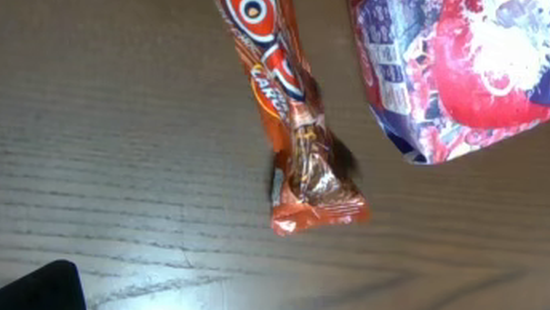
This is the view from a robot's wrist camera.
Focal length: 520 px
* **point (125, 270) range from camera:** 288 millimeters
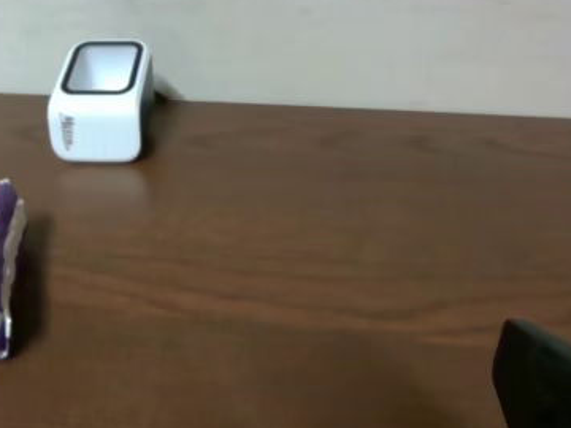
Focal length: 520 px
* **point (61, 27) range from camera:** 553 millimeters
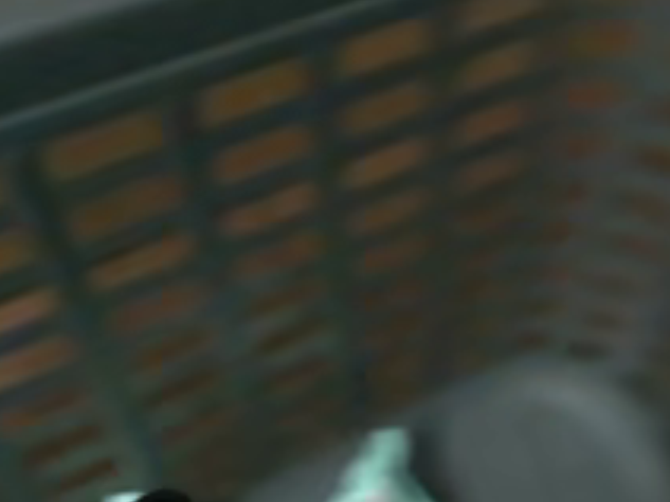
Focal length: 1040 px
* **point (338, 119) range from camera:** 272 millimeters
